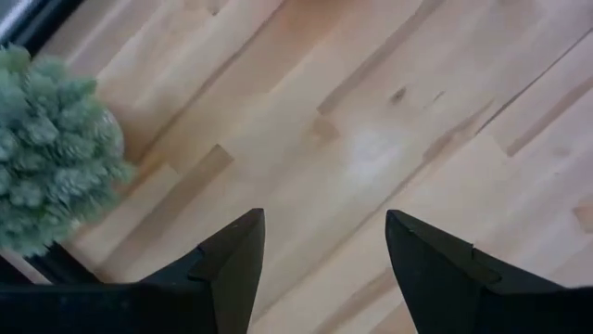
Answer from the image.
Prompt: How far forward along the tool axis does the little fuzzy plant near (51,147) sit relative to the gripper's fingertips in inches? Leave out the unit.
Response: 3.9

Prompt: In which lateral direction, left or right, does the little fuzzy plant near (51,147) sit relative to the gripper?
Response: left

